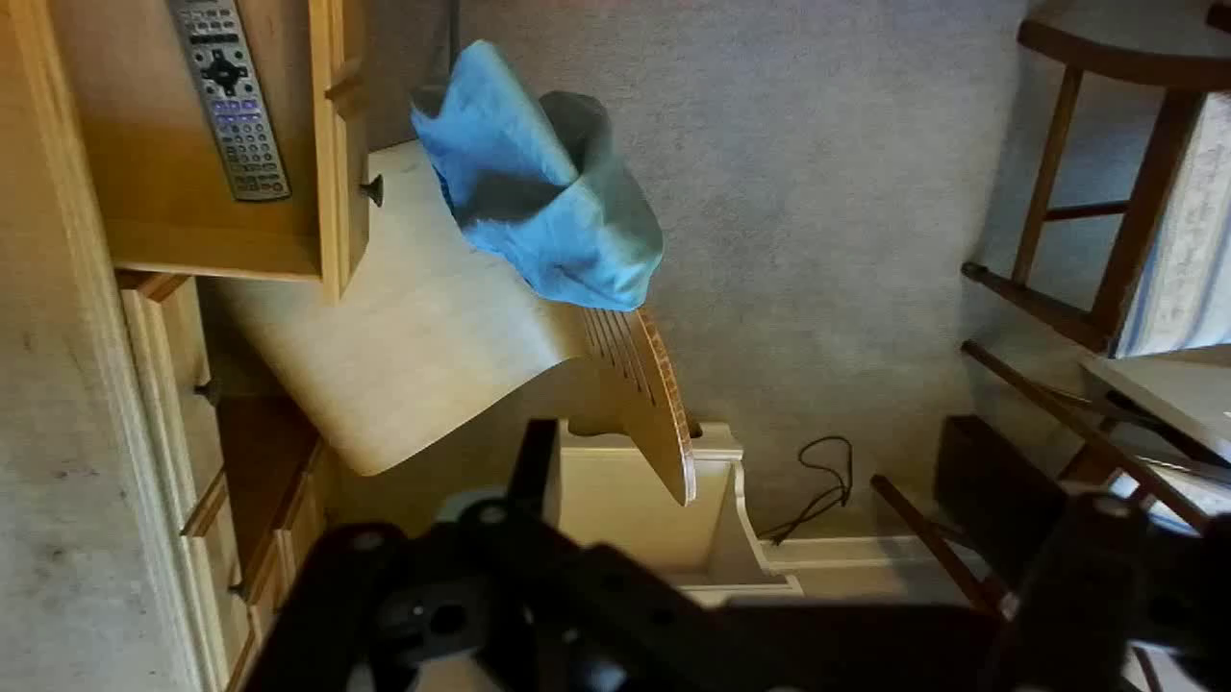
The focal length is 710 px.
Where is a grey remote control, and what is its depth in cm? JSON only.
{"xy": [231, 107], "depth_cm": 65.3}
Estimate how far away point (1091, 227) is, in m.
1.588
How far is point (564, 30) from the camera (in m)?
1.222
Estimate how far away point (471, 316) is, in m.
0.970
